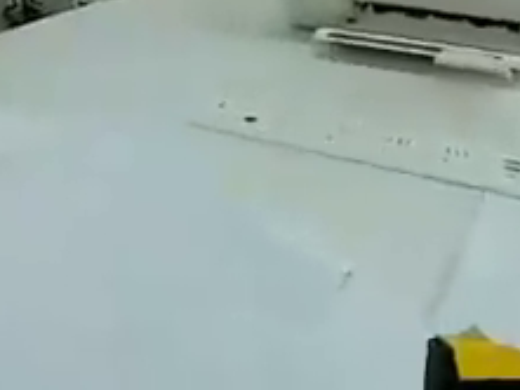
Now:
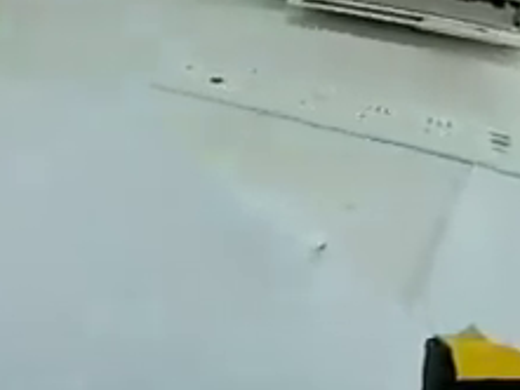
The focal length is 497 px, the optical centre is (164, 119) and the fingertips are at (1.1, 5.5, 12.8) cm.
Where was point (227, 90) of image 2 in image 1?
[258, 128]
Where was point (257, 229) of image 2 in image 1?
[277, 258]
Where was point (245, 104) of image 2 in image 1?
[273, 140]
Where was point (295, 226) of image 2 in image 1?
[315, 255]
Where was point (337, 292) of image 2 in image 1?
[353, 316]
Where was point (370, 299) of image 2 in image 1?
[385, 322]
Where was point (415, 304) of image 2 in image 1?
[428, 324]
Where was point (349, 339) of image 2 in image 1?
[369, 355]
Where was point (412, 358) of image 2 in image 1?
[417, 363]
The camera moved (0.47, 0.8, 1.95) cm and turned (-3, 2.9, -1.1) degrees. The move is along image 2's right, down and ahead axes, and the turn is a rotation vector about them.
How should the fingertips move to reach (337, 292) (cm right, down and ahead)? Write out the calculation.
Match in image 1: (353, 316)
Lens distortion: too large to triangulate
Depth ≈ 16.6 cm
Right of the camera ≈ 6.3 cm
Down from the camera ≈ 6.3 cm
Offset = (right, down, depth) - fingertips = (6.3, 6.3, 16.6) - (1.1, 5.5, 12.8) = (5.2, 0.8, 3.8) cm
Between the fingers? no
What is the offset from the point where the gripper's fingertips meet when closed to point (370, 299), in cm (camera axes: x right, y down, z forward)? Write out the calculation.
Match in image 1: (385, 322)
Lens distortion: too large to triangulate
Depth ≈ 16.1 cm
Right of the camera ≈ 7.5 cm
Down from the camera ≈ 6.6 cm
Offset = (right, down, depth) - fingertips = (7.5, 6.6, 16.1) - (1.1, 5.5, 12.8) = (6.4, 1.1, 3.3) cm
Between the fingers? no
